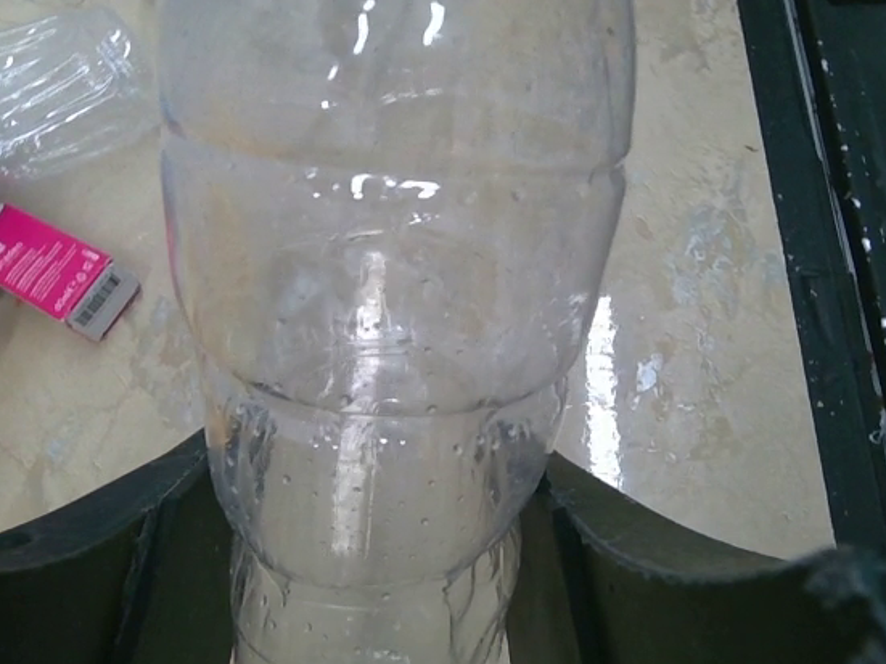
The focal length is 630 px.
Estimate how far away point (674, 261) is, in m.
0.311
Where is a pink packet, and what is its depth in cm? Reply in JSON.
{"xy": [32, 259], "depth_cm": 28.9}
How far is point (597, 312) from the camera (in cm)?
30.2
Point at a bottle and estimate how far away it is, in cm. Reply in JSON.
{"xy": [21, 103], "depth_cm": 30.0}
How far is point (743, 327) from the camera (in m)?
0.296
